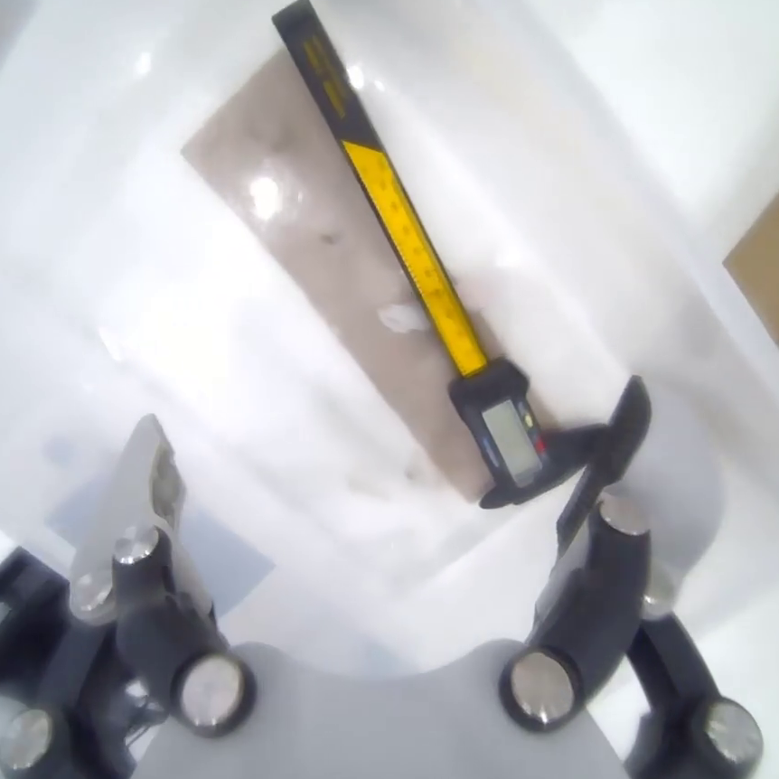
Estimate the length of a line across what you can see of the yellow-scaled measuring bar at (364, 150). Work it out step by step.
Actual span ~ 16.3 cm
Endpoints: (288, 6), (480, 370)
Span in pixels = sqrt((480 - 288)**2 + (370 - 6)**2) = 412 px
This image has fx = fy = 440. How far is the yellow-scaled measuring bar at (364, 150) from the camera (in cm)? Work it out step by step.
Depth = focal length * actual span / span in pixels = 440 * 16.3 / 412 = 17.4 cm
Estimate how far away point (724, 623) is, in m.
0.26
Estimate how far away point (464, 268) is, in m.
0.20
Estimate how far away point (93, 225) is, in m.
0.19
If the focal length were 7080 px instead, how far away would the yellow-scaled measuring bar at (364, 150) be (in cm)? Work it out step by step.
Depth = focal length * actual span / span in pixels = 7080 * 16.3 / 412 = 280.1 cm
